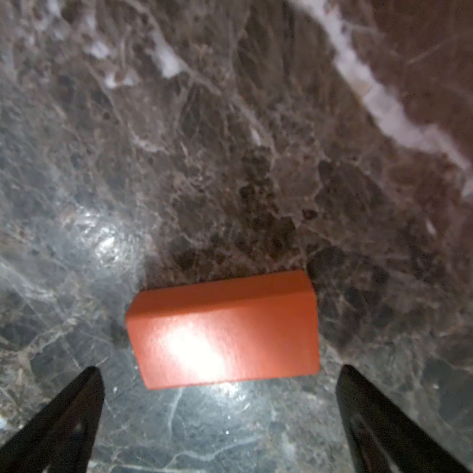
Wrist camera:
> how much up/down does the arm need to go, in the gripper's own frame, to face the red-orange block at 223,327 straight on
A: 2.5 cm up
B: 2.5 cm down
A
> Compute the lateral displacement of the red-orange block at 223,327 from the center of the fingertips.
0.2 cm right.
